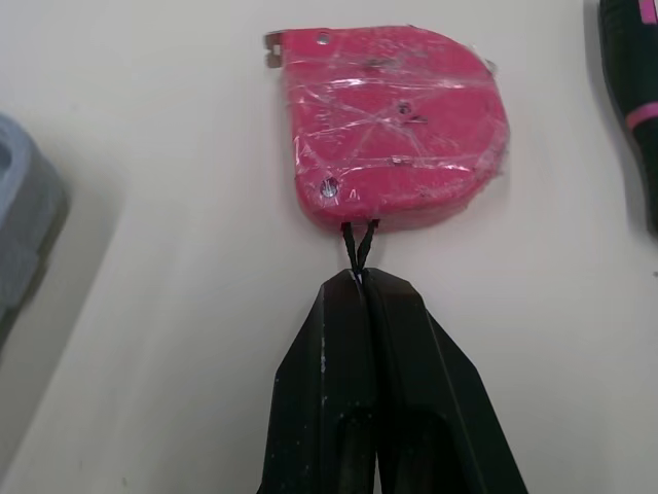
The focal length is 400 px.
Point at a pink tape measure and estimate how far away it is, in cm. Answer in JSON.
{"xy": [396, 124], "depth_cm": 10.3}
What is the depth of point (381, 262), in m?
0.10
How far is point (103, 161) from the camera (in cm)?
10.9
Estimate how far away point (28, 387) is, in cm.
8.9
